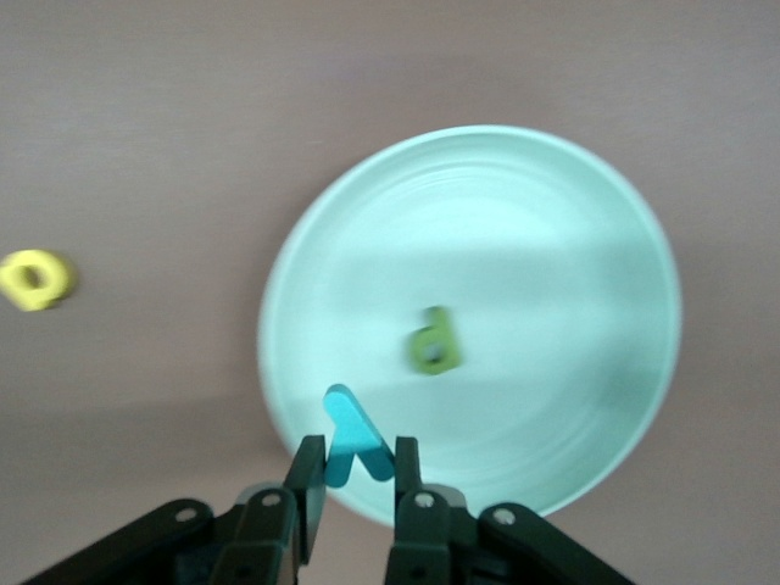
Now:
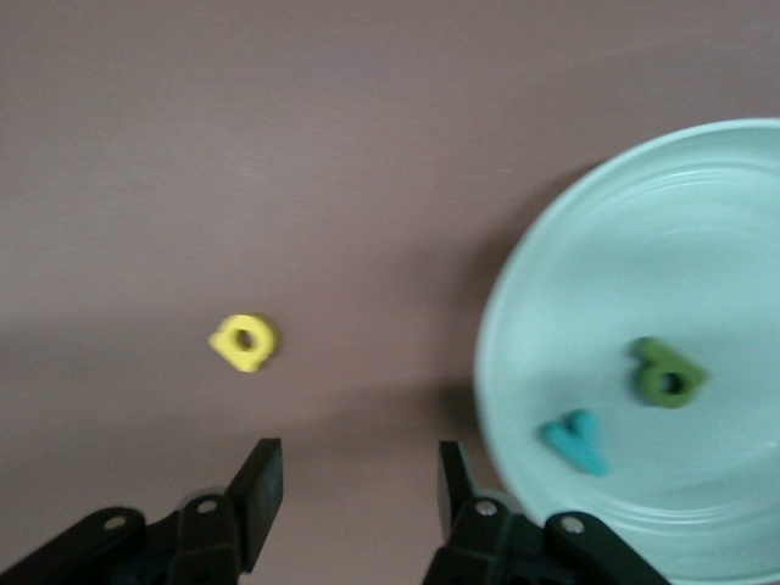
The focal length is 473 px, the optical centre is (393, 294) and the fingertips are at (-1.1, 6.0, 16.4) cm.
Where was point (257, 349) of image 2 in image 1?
[46, 288]
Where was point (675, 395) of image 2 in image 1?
[437, 364]
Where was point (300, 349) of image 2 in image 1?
[96, 291]
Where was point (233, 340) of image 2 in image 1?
[19, 277]
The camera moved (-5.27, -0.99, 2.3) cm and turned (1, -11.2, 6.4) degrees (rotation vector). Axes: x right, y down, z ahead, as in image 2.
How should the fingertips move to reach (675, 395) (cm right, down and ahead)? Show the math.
Same point in image 1: (437, 364)
Lens distortion: small
Without the rotation = (437, 364) rotated by (-1, 11.2, -6.4) degrees = (542, 365)
Disparity in x = 542 - 675 = -133 px
Pixels from centre = 542 - 393 = 149 px
Depth = (focal length * move right - pixels from centre * move ahead) / disparity = (473 * (-5.27) - 149 * 2.3) / (-133) = (-2492.71 - 342.7) / (-133) = -2835.41 / (-133) = 21.3 cm
Right of the camera ~ 12.9 cm
Down from the camera ~ 4.6 cm
Offset = (right, down, depth) - fingertips = (12.9, 4.6, 21.3) - (-1.1, 6.0, 16.4) = (14.0, -1.4, 4.9) cm
Is that point where the fingertips would close? no
